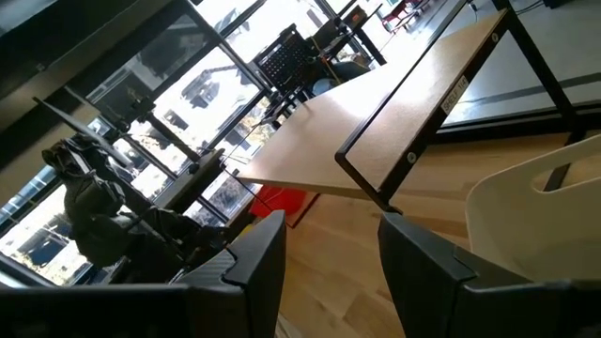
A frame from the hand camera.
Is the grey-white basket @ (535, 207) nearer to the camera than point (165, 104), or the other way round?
The grey-white basket @ (535, 207)
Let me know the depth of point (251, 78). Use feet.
Roughly 10.9 ft
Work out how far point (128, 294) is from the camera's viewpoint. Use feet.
Roughly 0.1 ft
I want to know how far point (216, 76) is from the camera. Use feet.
Roughly 10.5 ft
